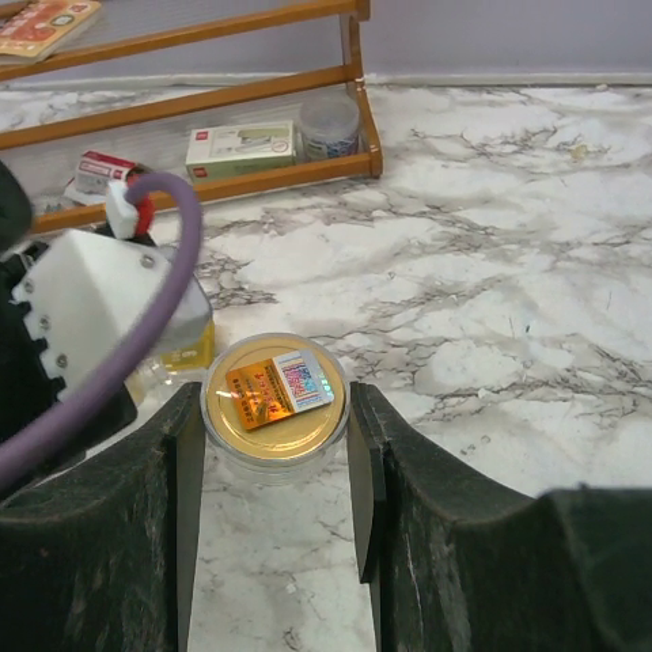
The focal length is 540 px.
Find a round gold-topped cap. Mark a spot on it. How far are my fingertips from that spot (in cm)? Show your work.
Where the fingertips would meet: at (279, 394), depth ≈ 14.9 cm
Round gold-topped cap: at (296, 435), depth ≈ 13.2 cm
Forward = object depth - fingertip depth = 13.2 - 14.9 = -1.7 cm
Right of the fingertips ≈ 0.5 cm
Down from the fingertips ≈ 0.8 cm
Distance = sqrt(forward^2 + right^2 + down^2) = sqrt((-1.7)^2 + 0.5^2 + 0.8^2) = 1.9 cm
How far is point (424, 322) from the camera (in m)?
0.440
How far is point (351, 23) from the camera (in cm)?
51.3
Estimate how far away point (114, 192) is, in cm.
21.0
